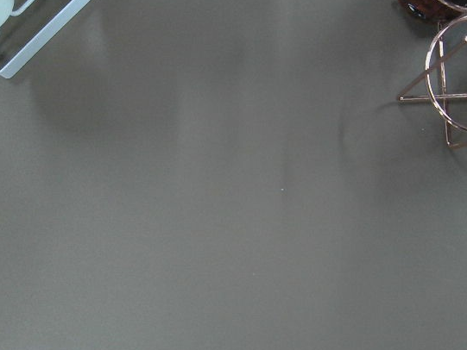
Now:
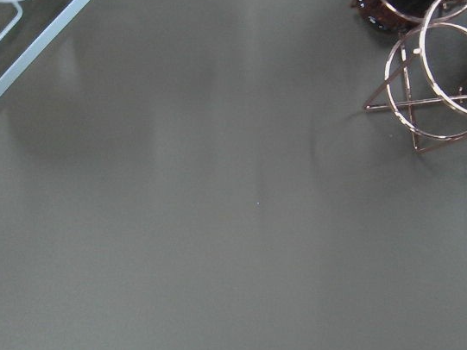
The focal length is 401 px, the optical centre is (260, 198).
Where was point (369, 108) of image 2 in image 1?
[402, 99]
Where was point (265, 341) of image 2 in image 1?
[280, 332]
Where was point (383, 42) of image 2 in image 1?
[420, 32]
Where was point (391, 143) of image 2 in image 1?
[423, 137]
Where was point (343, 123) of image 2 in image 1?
[374, 113]
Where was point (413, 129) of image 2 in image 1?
[450, 122]
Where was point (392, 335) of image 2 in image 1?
[411, 335]
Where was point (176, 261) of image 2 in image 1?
[194, 244]
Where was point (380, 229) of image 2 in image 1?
[405, 225]
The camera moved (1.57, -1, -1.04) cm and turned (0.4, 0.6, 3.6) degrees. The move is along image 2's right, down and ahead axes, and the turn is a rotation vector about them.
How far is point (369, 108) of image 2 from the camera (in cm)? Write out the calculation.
Same point in image 1: (402, 99)
Lens distortion: small
Corrected for the turn = (402, 99) rotated by (-0.4, -0.6, -3.6) degrees = (391, 94)
Shift in x = 391 - 369 = 22 px
Pixels from centre = 391 - 260 = 131 px
Depth = (focal length * move right - pixels from centre * move ahead) / shift = (401 * 1.57 - 131 * (-1.04)) / 22 = (629.57 - (-136.24)) / 22 = 765.81 / 22 = 34.8 cm
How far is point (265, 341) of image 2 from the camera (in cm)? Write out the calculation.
Same point in image 1: (280, 332)
Lens distortion: small
Corrected for the turn = (280, 332) rotated by (-0.4, -0.6, -3.6) degrees = (284, 334)
Shift in x = 284 - 265 = 19 px
Pixels from centre = 284 - 260 = 24 px
Depth = (focal length * move right - pixels from centre * move ahead) / shift = (401 * 1.57 - 24 * (-1.04)) / 19 = (629.57 - (-24.96)) / 19 = 654.53 / 19 = 34.4 cm
